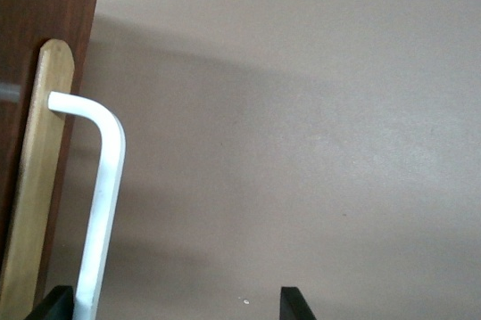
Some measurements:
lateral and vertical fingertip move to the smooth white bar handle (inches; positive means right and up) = [-1.7, 3.6]
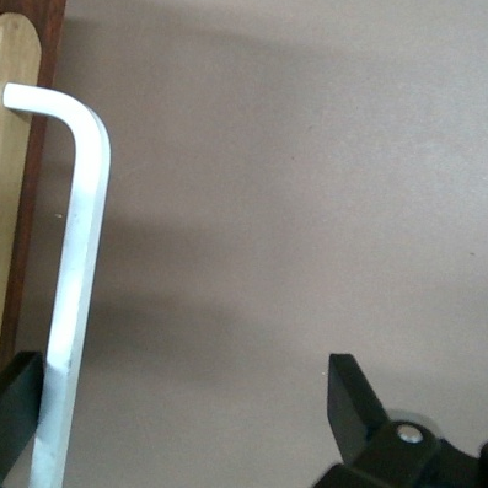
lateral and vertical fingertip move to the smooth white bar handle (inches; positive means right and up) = [-1.0, 3.1]
